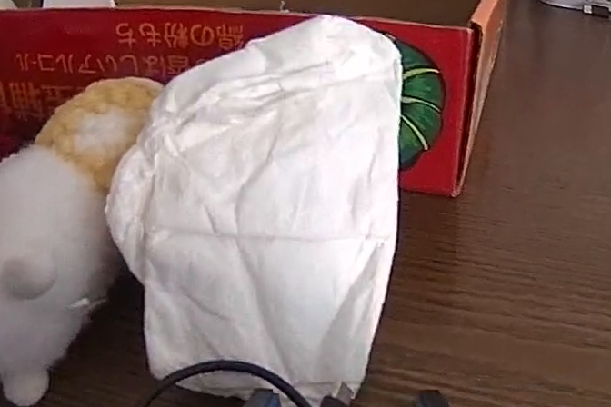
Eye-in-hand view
To remove the sheep from the shot by discarding one half, right or left, which half goes?
Answer: left
If the sheep slid sideways at a constant speed, which way, right or left, would get it out of the photo later?
Answer: right
